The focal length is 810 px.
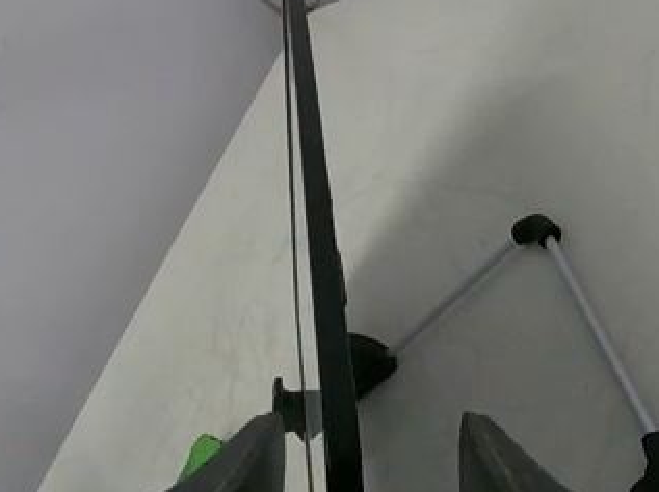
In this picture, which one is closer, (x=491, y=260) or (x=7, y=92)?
(x=491, y=260)

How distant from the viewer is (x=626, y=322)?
29.7cm

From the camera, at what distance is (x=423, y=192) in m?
0.47

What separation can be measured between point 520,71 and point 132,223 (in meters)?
0.51

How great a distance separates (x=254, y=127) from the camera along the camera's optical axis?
2.612 ft

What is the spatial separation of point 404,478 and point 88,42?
611 mm

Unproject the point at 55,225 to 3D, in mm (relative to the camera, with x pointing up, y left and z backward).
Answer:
(18, 268, -817)

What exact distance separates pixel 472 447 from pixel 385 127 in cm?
44.3

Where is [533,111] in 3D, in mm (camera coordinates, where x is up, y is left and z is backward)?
(69, -105, -423)

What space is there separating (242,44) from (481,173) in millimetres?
511

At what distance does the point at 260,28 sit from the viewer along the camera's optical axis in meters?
0.89

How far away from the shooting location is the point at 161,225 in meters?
0.86

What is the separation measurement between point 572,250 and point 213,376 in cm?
31.4

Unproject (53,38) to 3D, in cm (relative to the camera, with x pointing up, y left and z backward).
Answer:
(19.3, 25.8, -80.3)

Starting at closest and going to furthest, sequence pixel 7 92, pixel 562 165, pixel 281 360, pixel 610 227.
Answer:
1. pixel 610 227
2. pixel 562 165
3. pixel 281 360
4. pixel 7 92

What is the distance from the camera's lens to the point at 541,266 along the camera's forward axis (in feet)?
1.16

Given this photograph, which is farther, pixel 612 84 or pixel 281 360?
pixel 281 360

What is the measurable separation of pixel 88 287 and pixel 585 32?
22.70 inches

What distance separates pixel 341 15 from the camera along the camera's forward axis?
75.2cm

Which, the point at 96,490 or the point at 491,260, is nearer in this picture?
the point at 491,260

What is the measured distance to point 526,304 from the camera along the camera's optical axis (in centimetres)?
34.8

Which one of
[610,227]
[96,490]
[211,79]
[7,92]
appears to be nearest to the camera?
[610,227]

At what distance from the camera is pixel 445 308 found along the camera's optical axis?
393 millimetres
